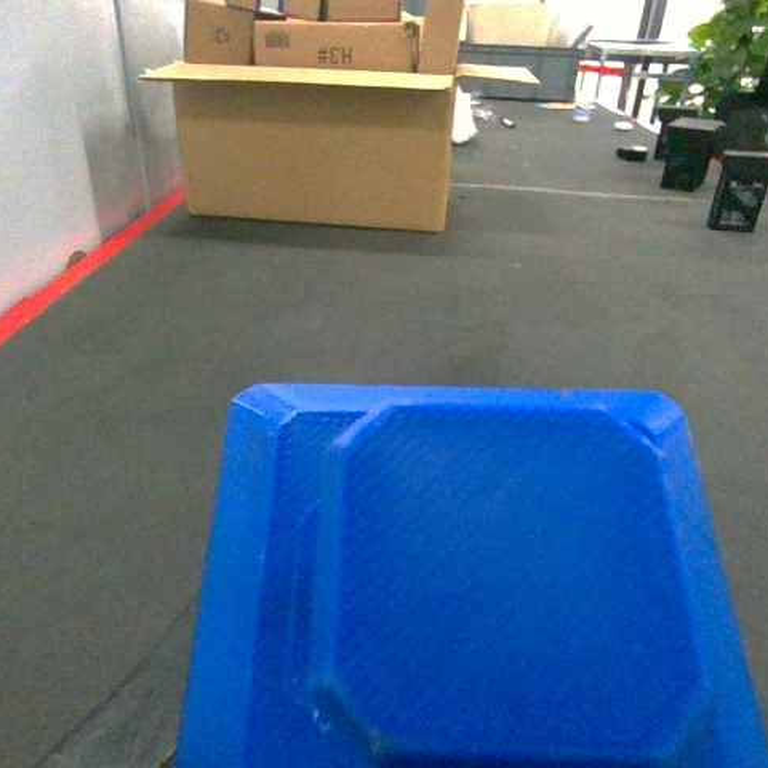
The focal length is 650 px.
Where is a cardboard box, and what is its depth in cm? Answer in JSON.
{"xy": [285, 44], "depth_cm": 103.3}
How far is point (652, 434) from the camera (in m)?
0.066
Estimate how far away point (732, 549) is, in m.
0.484
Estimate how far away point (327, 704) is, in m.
0.061
